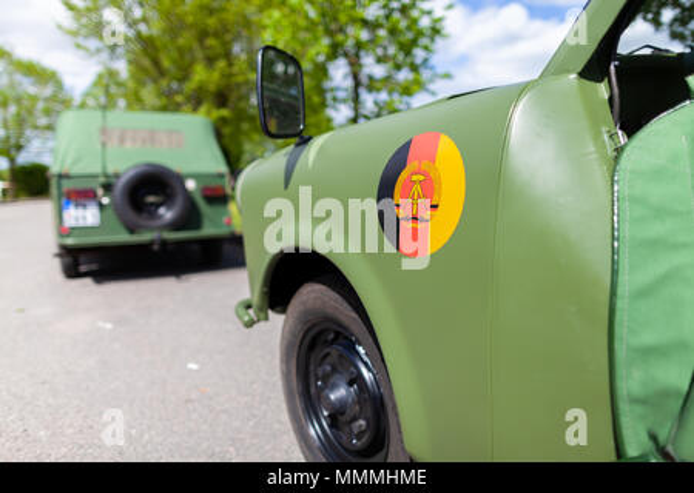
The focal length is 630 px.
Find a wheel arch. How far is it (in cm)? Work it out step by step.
Pixel: (375, 321)
Edge pixels: (296, 253), (432, 453)
Size in pixels = √((432 − 296)² + (453 − 253)²) = 242 px
True size ≈ 49.8 cm
Distance = focal length × true size / size in pixels = 630 × 49.8 / 242 = 129.6 cm
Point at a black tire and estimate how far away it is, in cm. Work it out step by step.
Pixel: (336, 379)
Edge pixels: (309, 284), (361, 461)
Size in pixels = √((361 − 309)² + (461 − 284)²) = 184 px
True size ≈ 45.6 cm
Distance = focal length × true size / size in pixels = 630 × 45.6 / 184 = 156.1 cm
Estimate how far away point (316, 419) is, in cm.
166.7
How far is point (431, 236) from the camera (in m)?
1.167
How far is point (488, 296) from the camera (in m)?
1.080
